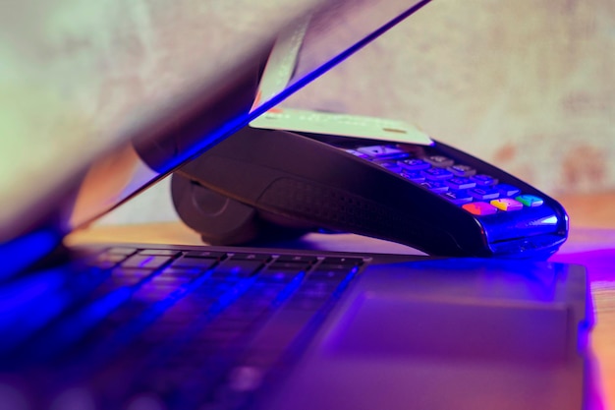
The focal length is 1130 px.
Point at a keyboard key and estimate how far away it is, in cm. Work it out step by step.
Pixel: (382, 152)
Edges: (357, 149), (407, 153)
Size in the image = √((407 − 357)² + (153 − 149)²) = 50 px
Real size ≈ 2.2 cm
Distance from the camera = focal length × real size ÷ size in the image = 1130 × 2.2 ÷ 50 = 49.7 cm
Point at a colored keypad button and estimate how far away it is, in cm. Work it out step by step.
Pixel: (479, 208)
Edges: (462, 206), (496, 209)
Size in the image = √((496 − 462)² + (209 − 206)²) = 34 px
Real size ≈ 1.4 cm
Distance from the camera = focal length × real size ÷ size in the image = 1130 × 1.4 ÷ 34 = 46.5 cm
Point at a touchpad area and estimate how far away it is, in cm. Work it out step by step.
Pixel: (454, 329)
Edges: (338, 327), (574, 337)
Size in the image = √((574 − 338)² + (337 − 327)²) = 236 px
Real size ≈ 7.2 cm
Distance from the camera = focal length × real size ÷ size in the image = 1130 × 7.2 ÷ 236 = 34.5 cm
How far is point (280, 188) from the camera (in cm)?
48.1
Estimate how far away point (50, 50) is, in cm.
35.0
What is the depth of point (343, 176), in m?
0.465
